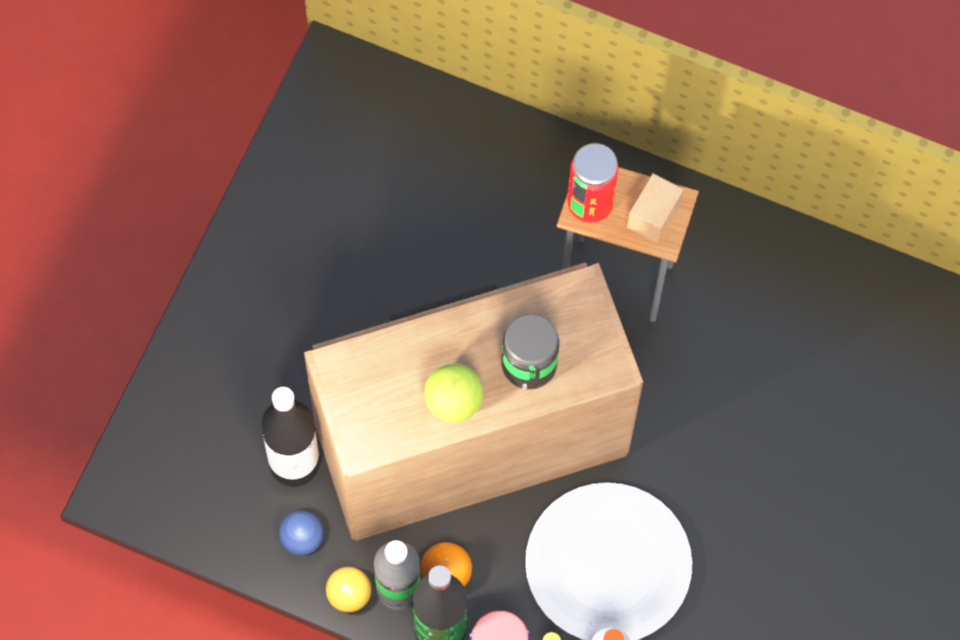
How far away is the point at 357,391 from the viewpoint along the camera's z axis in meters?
3.736

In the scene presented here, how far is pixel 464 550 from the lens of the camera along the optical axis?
12.925 feet

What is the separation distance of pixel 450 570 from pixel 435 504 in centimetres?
10.7

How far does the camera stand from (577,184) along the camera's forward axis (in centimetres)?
377.0

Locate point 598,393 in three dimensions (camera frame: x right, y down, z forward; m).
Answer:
(0.166, 0.103, 3.739)

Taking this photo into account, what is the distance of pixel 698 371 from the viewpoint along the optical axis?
4.094 metres

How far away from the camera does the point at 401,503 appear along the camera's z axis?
12.770ft

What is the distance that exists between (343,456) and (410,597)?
0.316 m

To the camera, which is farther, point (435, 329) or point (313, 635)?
point (313, 635)

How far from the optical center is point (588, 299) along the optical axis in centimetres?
379.0

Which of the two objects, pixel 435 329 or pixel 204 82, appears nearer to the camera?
pixel 435 329

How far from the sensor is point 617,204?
389.0cm

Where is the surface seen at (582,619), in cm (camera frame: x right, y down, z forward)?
(15.2, 44.3, 394.1)

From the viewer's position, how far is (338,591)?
12.794 feet

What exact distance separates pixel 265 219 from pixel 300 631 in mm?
826

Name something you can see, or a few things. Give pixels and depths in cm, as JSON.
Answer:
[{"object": "jar", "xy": [530, 351], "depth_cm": 364.6}, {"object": "bottle", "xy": [440, 606], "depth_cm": 372.8}]

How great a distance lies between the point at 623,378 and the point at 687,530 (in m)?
0.364

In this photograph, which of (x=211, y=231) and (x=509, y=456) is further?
(x=211, y=231)
